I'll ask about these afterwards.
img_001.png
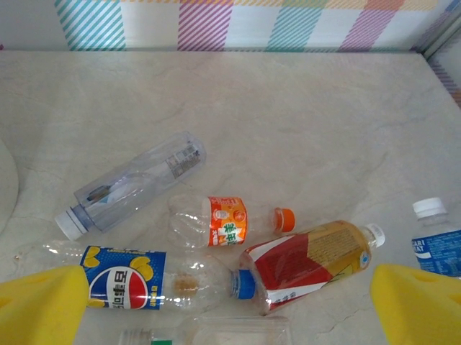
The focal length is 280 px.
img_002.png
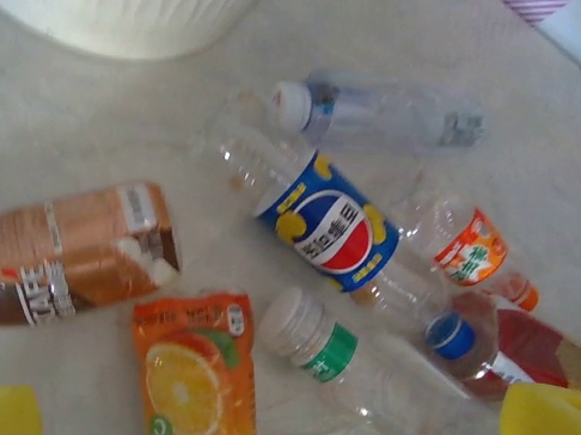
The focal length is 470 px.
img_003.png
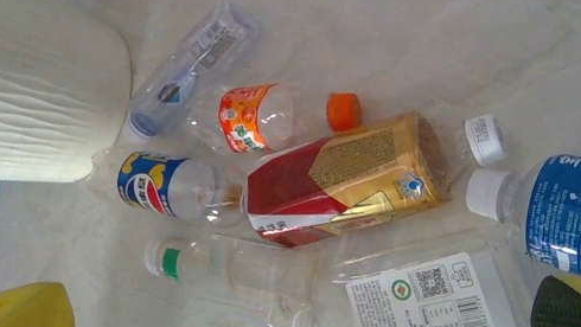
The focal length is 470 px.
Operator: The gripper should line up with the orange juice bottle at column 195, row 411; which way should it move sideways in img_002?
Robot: Left
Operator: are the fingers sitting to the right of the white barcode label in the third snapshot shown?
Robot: No
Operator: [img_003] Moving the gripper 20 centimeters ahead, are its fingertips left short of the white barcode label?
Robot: No
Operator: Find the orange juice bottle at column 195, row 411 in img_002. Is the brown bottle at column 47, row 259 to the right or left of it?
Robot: Left
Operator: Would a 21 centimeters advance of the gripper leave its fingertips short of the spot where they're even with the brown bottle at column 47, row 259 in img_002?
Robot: No
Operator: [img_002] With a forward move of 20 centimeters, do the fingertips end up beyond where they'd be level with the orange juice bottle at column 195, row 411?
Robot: Yes
